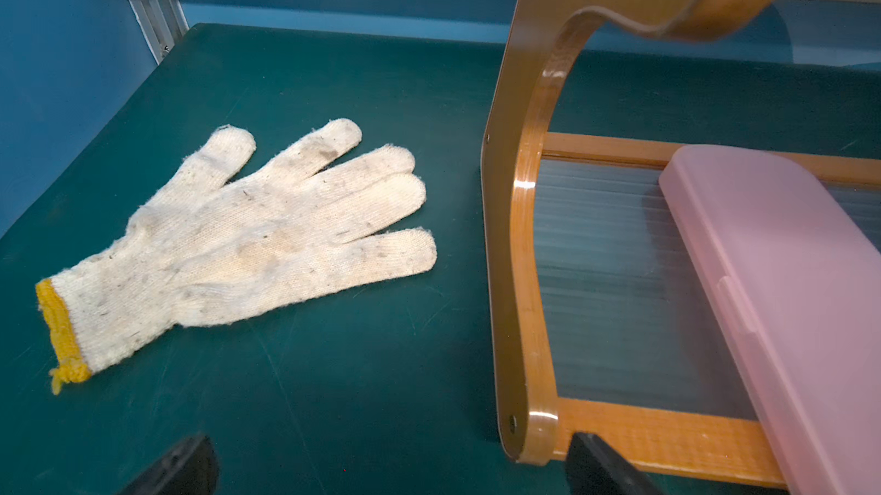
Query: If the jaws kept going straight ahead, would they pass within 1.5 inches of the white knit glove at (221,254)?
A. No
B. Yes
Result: A. No
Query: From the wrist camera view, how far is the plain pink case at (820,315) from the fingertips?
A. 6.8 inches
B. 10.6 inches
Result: A. 6.8 inches
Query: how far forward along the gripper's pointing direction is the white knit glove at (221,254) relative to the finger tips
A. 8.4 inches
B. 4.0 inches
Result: B. 4.0 inches
